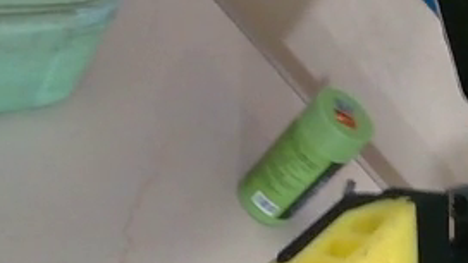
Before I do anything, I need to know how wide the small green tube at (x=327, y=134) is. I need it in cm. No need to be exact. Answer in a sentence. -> The small green tube at (x=327, y=134) has a width of 5 cm.
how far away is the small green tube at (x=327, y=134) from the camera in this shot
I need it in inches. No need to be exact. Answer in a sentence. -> The small green tube at (x=327, y=134) is at a depth of 18 in.
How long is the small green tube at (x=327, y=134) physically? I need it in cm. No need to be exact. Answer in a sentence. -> The real-world length of the small green tube at (x=327, y=134) comes to approximately 12 cm.
